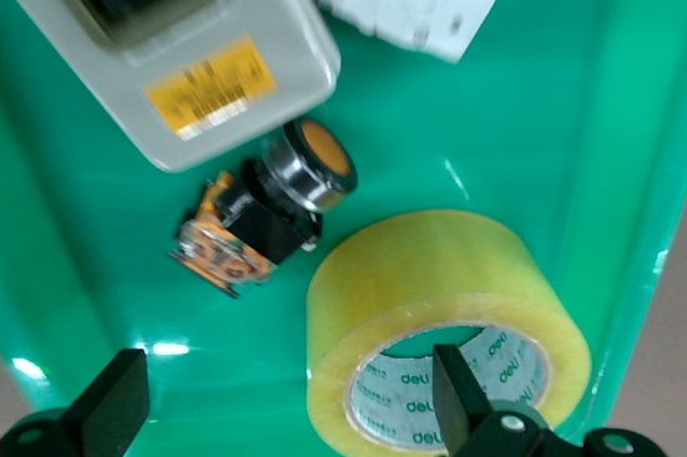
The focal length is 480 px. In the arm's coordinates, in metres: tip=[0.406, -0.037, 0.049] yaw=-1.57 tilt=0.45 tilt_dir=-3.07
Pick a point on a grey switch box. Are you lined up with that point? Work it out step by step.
Grey switch box: at (132, 5)
Where the gripper would land: (294, 258)
Gap right in the picture: about -0.029 m
Gap up in the picture: about 0.116 m
Picture right, in the arm's axes = (cos(yaw), sin(yaw)) = (cos(-1.57), sin(-1.57)) = (0.001, -1.000)
Picture up, in the arm's axes = (-sin(yaw), cos(yaw)) = (1.000, 0.001)
Move = gap right * picture right + gap up * picture up = -0.029 * (0.001, -1.000) + 0.116 * (1.000, 0.001) = (0.116, 0.029) m
Target = tip + move = (0.406, -0.037) + (0.116, 0.029) = (0.522, -0.008) m
Distance to move = sqrt(0.116^2 + 0.029^2) = 0.120 m
Lined up (within 0.02 m)? 0.120 >= 0.02, so no
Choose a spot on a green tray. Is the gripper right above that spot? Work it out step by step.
Green tray: at (33, 279)
Where the gripper would land: (294, 258)
Gap right in the picture: about -0.101 m
Gap up in the picture: about 0.008 m, after correcting for the viewing angle (in raw pixels, the point is below the landing spot)
Picture right, in the arm's axes = (cos(yaw), sin(yaw)) = (cos(-1.57), sin(-1.57)) = (0.001, -1.000)
Picture up, in the arm's axes = (-sin(yaw), cos(yaw)) = (1.000, 0.001)
Move = gap right * picture right + gap up * picture up = -0.101 * (0.001, -1.000) + 0.008 * (1.000, 0.001) = (0.008, 0.101) m
Target = tip + move = (0.406, -0.037) + (0.008, 0.101) = (0.414, 0.064) m
Distance to move = sqrt(0.008^2 + 0.101^2) = 0.101 m
Lined up (within 0.02 m)? 0.101 >= 0.02, so no
